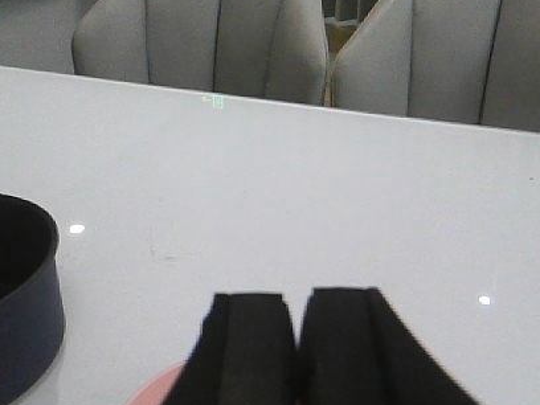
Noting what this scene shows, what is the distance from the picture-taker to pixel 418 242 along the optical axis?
60.1 cm

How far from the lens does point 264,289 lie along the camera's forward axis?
54.5 cm

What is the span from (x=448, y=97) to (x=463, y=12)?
139 mm

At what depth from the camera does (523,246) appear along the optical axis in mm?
592

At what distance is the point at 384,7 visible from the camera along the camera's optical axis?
1041mm

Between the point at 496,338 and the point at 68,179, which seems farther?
the point at 68,179

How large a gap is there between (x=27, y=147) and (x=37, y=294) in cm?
40.9

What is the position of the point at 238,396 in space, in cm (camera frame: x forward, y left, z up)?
(8.7, 0.4, -2.5)

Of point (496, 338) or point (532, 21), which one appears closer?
point (496, 338)

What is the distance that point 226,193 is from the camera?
2.246ft

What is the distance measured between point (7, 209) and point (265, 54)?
70.2cm

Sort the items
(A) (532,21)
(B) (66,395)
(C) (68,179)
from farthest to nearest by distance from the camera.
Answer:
(A) (532,21)
(C) (68,179)
(B) (66,395)

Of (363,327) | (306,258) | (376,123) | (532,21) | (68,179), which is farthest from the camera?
(532,21)

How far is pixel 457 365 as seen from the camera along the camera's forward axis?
1.536 ft

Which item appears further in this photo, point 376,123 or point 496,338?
point 376,123

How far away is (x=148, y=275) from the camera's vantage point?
0.56m

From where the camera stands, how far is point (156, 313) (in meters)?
0.52

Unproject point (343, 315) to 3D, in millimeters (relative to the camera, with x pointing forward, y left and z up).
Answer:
(111, -12, -19)

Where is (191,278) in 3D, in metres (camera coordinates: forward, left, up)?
(0.560, 0.067, -0.065)

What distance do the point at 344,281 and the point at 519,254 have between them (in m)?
0.17

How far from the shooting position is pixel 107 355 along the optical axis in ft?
1.58

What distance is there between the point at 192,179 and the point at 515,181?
35.1 cm

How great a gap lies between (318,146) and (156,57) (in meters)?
0.53
